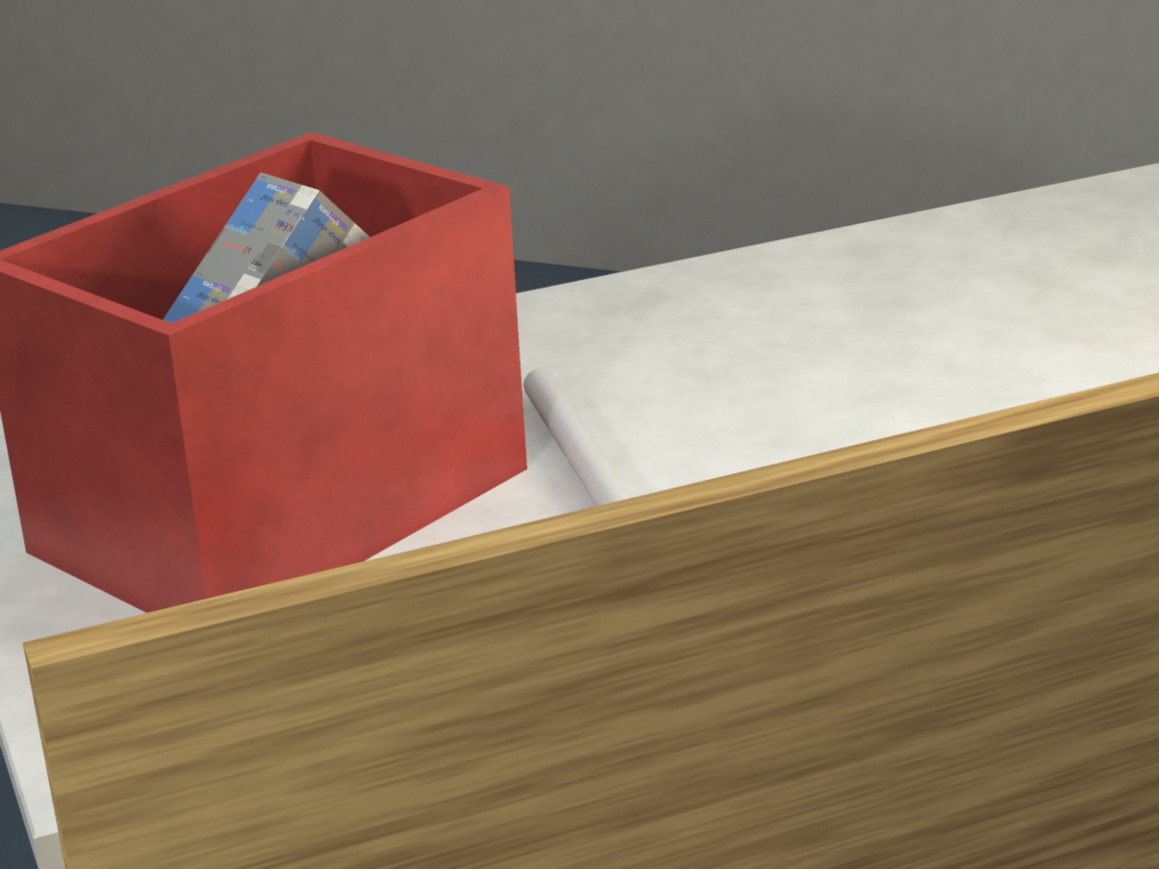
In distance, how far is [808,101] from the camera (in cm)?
397.0

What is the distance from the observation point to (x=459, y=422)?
157.3 centimetres

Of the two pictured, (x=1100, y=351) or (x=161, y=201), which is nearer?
(x=161, y=201)

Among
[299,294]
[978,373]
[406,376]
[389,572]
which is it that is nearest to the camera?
[389,572]

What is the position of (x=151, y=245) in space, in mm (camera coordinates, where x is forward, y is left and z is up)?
(1563, 298, 131)

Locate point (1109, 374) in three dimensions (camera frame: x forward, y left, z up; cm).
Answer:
(174.0, -41.0, 4.7)

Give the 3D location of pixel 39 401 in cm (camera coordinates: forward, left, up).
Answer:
(147.9, 35.5, 2.2)

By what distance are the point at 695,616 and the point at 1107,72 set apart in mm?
2997

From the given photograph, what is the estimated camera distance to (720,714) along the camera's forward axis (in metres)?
0.978

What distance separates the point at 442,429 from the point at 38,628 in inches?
11.95

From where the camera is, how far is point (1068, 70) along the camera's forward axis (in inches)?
148.49

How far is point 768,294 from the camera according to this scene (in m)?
1.907

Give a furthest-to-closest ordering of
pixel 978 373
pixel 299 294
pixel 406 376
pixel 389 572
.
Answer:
1. pixel 978 373
2. pixel 406 376
3. pixel 299 294
4. pixel 389 572

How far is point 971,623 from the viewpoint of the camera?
1011 millimetres

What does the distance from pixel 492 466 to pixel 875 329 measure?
0.390 m

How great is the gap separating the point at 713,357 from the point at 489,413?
27.1 cm

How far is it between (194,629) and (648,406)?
0.894 meters

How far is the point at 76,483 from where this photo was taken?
1.486 meters

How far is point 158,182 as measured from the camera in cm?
457.6

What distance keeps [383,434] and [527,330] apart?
36.8cm

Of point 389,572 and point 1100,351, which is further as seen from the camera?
point 1100,351

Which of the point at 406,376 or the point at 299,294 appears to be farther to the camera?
the point at 406,376

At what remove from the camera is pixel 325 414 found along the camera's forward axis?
1468mm
